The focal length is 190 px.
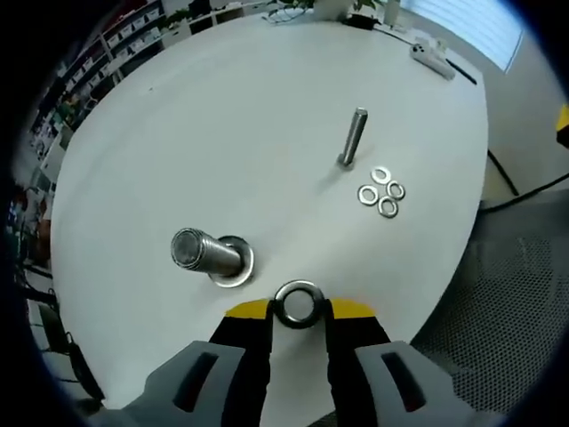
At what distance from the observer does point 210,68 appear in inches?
9.95

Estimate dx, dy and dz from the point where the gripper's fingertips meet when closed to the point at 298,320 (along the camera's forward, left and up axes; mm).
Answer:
(-5, -4, -23)

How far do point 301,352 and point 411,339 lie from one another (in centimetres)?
9.1

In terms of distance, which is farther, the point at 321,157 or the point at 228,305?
the point at 321,157

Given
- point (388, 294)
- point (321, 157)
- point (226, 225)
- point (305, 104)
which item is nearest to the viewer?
point (388, 294)

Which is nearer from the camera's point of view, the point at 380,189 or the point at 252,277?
the point at 252,277

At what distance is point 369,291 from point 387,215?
0.209 feet

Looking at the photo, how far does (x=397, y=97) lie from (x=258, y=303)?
30.4 centimetres

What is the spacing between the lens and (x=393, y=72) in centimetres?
24.1

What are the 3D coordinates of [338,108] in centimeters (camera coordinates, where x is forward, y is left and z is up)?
(19.1, -5.0, 12.8)

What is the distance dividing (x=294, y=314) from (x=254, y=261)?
0.162ft

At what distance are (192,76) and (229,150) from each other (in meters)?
0.258

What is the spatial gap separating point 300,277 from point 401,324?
0.303 feet

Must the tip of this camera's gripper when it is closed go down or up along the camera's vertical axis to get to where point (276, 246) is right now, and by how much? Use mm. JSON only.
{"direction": "up", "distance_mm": 28}

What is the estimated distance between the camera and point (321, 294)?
125 millimetres

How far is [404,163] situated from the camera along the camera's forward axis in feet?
0.538

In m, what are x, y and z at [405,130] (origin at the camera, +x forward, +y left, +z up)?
(0.181, -0.132, 0.104)

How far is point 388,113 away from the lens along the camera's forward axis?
0.191m

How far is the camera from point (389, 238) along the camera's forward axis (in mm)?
139

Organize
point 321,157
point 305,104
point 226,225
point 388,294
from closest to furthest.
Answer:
1. point 388,294
2. point 226,225
3. point 321,157
4. point 305,104

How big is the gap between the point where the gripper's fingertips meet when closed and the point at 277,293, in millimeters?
11

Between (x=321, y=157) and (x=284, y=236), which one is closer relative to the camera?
(x=284, y=236)

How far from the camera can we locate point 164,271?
13.2 centimetres

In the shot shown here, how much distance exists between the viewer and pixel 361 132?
0.398 ft

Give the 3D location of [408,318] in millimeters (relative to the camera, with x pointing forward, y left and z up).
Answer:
(116, -90, -81)

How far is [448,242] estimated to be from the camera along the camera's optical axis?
0.442ft

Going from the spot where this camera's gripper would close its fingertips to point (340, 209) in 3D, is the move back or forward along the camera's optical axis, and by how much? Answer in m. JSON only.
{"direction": "forward", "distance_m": 0.024}
